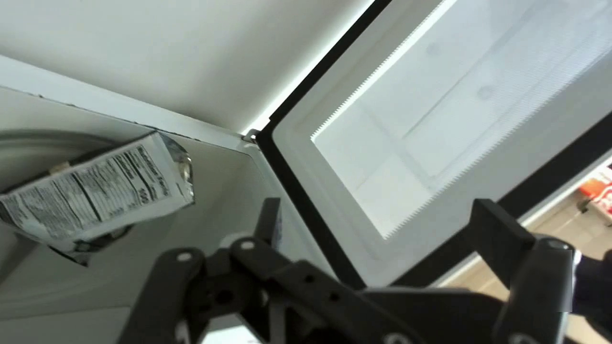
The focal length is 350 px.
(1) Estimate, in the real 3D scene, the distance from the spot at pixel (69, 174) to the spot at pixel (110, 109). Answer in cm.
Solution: About 6.7 centimeters.
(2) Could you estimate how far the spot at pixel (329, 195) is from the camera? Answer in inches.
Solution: Looks like 15.4 inches.
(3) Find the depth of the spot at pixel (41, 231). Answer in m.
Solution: About 0.317 meters.
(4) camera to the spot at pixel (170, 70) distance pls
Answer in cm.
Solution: I'd estimate 37.2 centimeters.
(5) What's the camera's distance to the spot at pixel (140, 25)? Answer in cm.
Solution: That's 32.6 centimeters.
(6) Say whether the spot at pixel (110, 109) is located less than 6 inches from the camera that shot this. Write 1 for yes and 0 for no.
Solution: 0
